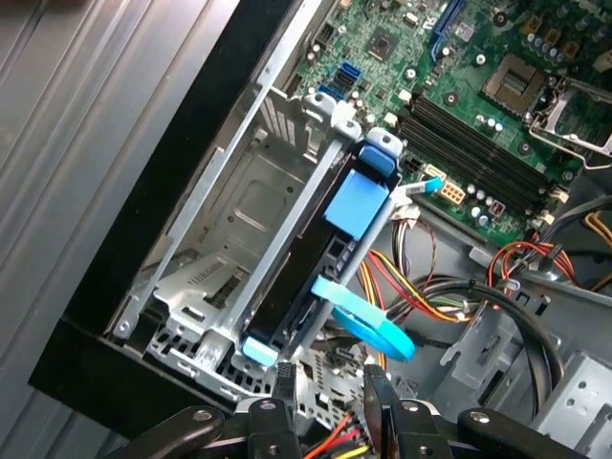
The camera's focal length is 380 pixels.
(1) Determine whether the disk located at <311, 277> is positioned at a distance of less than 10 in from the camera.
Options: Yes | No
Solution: Yes
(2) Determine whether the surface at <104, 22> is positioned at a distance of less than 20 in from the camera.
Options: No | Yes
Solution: Yes
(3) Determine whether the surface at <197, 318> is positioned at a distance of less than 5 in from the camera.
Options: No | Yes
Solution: No
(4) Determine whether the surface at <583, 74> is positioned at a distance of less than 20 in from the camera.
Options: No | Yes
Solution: Yes
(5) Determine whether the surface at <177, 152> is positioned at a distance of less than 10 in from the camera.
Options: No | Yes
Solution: Yes
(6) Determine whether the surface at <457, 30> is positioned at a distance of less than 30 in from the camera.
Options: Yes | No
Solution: Yes
